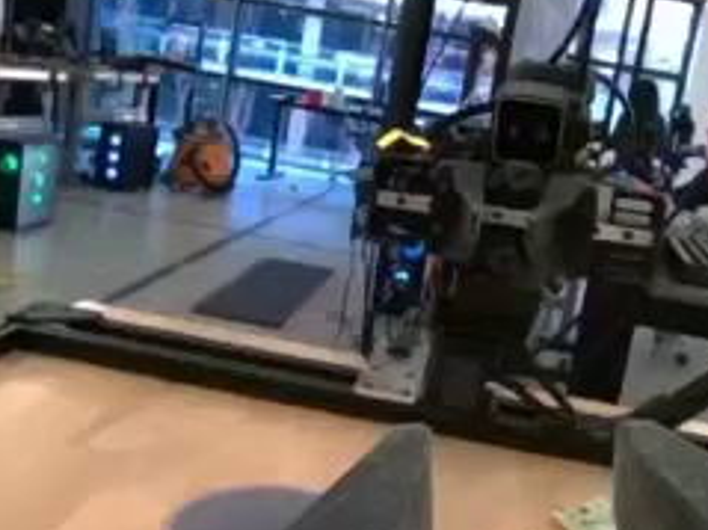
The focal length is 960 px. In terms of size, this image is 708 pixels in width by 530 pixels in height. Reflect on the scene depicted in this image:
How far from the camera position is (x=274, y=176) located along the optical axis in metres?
5.713

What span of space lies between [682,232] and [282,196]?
4.285 m

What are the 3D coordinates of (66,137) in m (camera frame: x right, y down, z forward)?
(-1.595, -0.712, 5.531)

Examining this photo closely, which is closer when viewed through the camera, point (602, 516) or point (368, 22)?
point (602, 516)

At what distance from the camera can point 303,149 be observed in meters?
5.479

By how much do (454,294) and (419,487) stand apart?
678 mm

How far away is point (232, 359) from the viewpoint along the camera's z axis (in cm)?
86.8

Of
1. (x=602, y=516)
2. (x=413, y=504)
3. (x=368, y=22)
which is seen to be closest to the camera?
(x=413, y=504)

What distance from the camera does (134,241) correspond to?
5.151 metres

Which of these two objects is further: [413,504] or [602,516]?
[602,516]

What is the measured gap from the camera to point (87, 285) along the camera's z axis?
4348mm

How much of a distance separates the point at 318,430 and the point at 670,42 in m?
4.382

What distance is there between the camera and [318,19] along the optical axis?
210.20 inches

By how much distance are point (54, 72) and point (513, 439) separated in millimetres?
4931

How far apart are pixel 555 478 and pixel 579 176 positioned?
0.253 metres

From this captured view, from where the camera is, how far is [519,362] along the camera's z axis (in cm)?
79.3

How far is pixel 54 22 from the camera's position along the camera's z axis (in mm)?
5311

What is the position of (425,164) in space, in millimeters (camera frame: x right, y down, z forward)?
(46, -62, 598)

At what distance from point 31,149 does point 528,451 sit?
478.8 centimetres

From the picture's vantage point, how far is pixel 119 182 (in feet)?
18.612

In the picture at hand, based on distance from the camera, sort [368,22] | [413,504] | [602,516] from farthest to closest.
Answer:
[368,22], [602,516], [413,504]

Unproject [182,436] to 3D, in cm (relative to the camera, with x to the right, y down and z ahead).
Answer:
(-12.0, 12.2, 69.0)
